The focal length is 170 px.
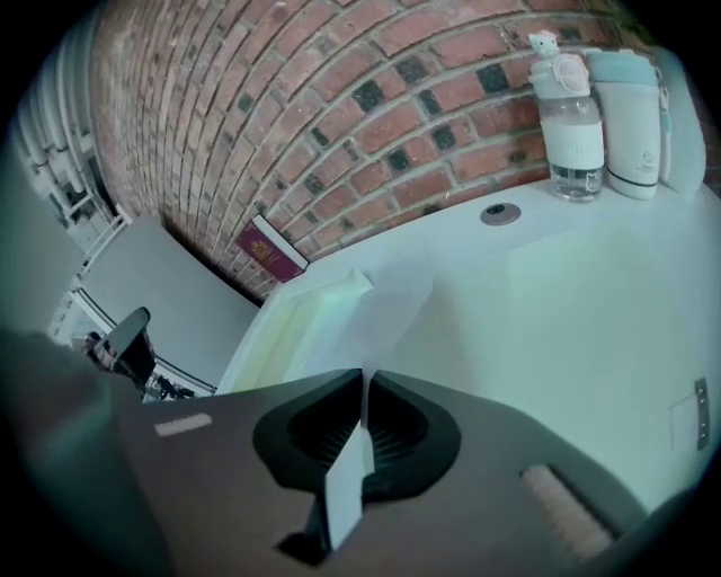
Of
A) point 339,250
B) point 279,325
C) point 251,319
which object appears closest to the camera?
point 279,325

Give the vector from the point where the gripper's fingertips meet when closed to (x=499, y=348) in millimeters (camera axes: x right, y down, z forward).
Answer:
(120, -1, 8)

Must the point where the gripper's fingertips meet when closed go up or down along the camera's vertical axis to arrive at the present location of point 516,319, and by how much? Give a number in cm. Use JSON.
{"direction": "up", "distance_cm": 2.4}

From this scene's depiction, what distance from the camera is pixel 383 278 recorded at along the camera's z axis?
26.6 centimetres

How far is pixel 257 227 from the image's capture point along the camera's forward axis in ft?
1.329

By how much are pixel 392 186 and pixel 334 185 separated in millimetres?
120

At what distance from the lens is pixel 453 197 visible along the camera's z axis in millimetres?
271

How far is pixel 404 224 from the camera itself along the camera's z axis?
0.328 metres

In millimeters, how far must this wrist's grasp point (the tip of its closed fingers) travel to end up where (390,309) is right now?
123

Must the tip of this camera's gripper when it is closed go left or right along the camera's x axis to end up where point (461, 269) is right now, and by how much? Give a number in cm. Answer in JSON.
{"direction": "right", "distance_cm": 12.2}

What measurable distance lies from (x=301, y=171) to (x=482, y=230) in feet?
1.150

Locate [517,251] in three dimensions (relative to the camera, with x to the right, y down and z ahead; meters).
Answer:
(0.170, -0.038, 0.148)

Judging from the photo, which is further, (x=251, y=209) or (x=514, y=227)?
(x=251, y=209)

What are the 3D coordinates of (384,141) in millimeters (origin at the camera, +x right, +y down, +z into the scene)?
(34, -238, 229)

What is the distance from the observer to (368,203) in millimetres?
331

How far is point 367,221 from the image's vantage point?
367mm

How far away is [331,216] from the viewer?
0.381 meters

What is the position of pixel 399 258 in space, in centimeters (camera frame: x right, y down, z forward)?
(5.8, -4.5, 27.2)

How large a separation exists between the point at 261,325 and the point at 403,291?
18.32 inches

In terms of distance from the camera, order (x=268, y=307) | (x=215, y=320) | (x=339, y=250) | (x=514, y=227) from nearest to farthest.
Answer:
1. (x=514, y=227)
2. (x=339, y=250)
3. (x=268, y=307)
4. (x=215, y=320)

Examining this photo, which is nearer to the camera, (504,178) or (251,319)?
(504,178)

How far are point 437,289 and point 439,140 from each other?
0.234 metres

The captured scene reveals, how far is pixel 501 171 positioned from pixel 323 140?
12.31 inches

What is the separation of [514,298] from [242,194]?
0.598m

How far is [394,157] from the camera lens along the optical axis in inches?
9.70

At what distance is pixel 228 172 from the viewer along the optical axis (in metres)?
0.327
